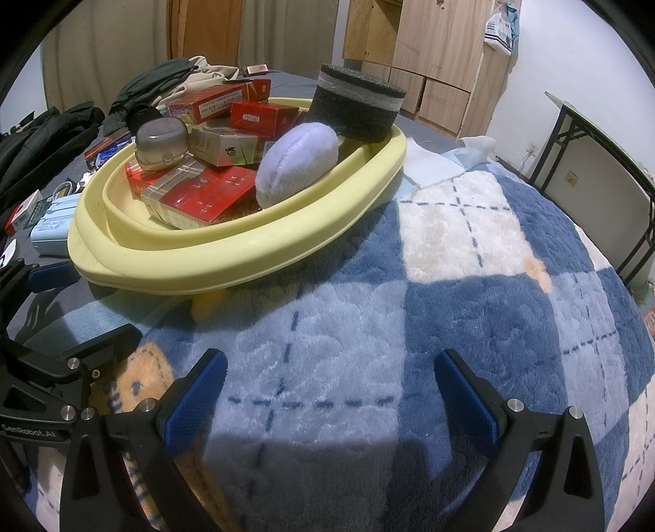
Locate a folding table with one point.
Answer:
(596, 134)

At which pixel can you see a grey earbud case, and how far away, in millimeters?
[162, 143], 146 millimeters

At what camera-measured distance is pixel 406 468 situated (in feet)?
0.279

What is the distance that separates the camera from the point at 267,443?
0.291ft

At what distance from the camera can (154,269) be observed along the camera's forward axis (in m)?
0.090

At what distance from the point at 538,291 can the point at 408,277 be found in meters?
0.094

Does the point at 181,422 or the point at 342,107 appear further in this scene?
the point at 342,107

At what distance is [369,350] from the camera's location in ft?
0.369

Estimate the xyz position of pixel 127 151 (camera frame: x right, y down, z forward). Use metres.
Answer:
(-0.221, -0.154, 0.186)

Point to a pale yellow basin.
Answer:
(229, 262)

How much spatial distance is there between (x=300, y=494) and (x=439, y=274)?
13.1cm

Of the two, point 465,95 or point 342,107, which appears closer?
point 342,107

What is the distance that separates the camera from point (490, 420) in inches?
2.43

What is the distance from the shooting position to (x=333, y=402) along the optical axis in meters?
0.102

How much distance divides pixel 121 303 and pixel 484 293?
224mm

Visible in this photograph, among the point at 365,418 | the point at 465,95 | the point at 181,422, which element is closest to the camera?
the point at 181,422

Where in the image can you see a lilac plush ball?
(299, 164)

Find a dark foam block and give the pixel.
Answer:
[356,102]

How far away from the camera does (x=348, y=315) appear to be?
0.122 m

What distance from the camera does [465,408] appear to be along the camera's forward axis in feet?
0.258

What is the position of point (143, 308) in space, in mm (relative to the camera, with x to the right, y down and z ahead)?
(-111, 11, 126)
